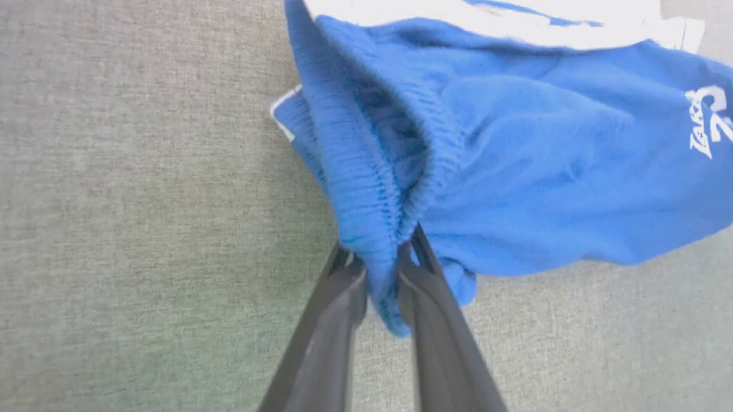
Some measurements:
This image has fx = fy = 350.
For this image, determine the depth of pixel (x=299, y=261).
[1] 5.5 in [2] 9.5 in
[1] 5.5 in

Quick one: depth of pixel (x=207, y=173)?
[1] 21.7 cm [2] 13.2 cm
[2] 13.2 cm

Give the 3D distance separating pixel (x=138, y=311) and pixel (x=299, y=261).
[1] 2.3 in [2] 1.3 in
[1] 2.3 in

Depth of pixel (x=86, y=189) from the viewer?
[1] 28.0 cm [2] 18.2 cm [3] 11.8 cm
[3] 11.8 cm

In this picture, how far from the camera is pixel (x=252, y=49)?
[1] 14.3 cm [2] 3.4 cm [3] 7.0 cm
[1] 14.3 cm

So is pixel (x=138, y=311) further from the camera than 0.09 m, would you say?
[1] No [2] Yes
[2] Yes

